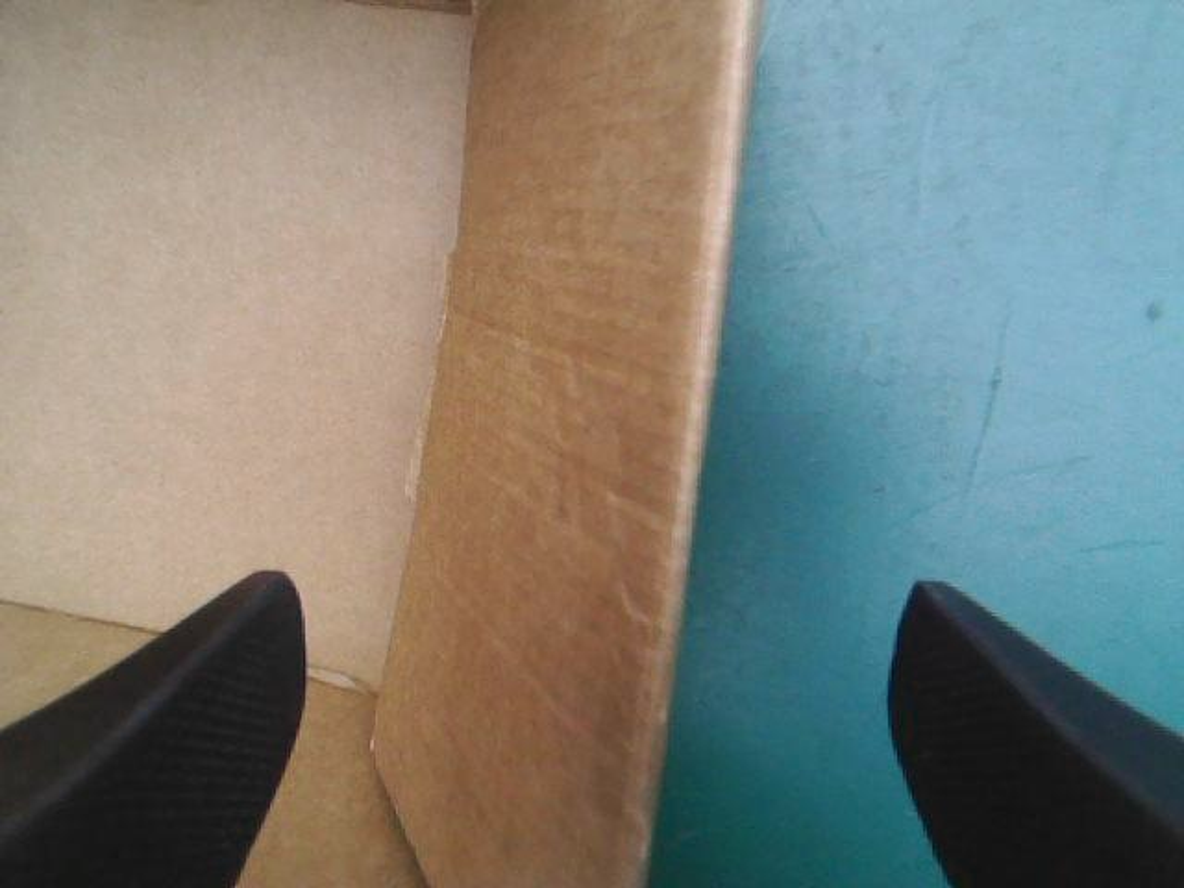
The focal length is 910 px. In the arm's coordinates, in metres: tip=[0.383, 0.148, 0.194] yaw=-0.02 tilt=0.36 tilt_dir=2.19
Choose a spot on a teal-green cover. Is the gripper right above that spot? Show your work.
Teal-green cover: at (951, 383)
Spot straight below the gripper: (685, 499)
Offset right in the image ≈ 0.060 m
Offset up in the image ≈ 0.031 m
Image right, in the arm's axes = (cos(yaw), sin(yaw)) = (cos(-0.02), sin(-0.02)) = (1.000, -0.020)
Image up, in the arm's axes = (-sin(yaw), cos(yaw)) = (0.020, 1.000)
Move = offset right · image right + offset up · image up = 0.060 · (1.000, -0.020) + 0.031 · (0.020, 1.000) = (0.061, 0.030) m
New position = tip + move = (0.383, 0.148) + (0.061, 0.030) = (0.444, 0.178) m
Length of the move = √(0.061² + 0.030²) = 0.068 m
Lined up (within 0.02 m)? 0.068 ≥ 0.02, so no
